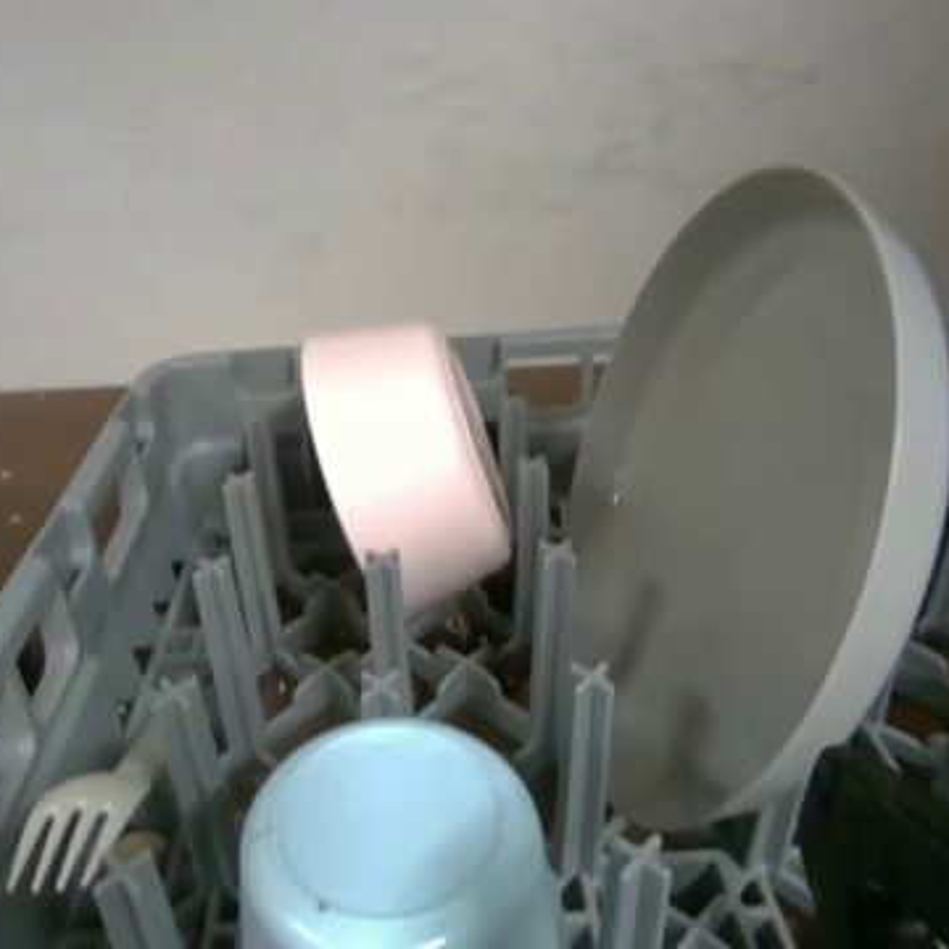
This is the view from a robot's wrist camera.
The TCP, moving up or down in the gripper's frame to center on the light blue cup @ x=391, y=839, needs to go 58 mm down.
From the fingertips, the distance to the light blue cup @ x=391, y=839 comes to 73 mm.
